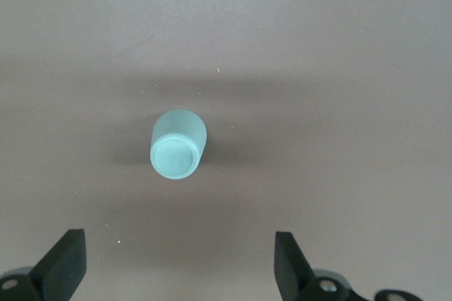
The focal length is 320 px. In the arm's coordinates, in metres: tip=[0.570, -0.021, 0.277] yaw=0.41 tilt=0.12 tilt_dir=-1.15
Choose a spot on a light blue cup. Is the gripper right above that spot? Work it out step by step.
Light blue cup: at (179, 131)
Spot straight below the gripper: (193, 124)
Error right in the image ≈ -0.015 m
Error up in the image ≈ 0.000 m
Image right, in the arm's axes = (cos(yaw), sin(yaw)) = (cos(0.41), sin(0.41)) = (0.917, 0.399)
Image up, in the arm's axes = (-sin(yaw), cos(yaw)) = (-0.399, 0.917)
Move = error right · image right + error up · image up = -0.015 · (0.917, 0.399) + 0.000 · (-0.399, 0.917) = (-0.014, -0.006) m
New position = tip + move = (0.570, -0.021) + (-0.014, -0.006) = (0.556, -0.027) m
Distance to move = √((-0.014)² + (-0.006)²) = 0.015 m
Lined up (within 0.02 m)? 0.015 < 0.02, so yes
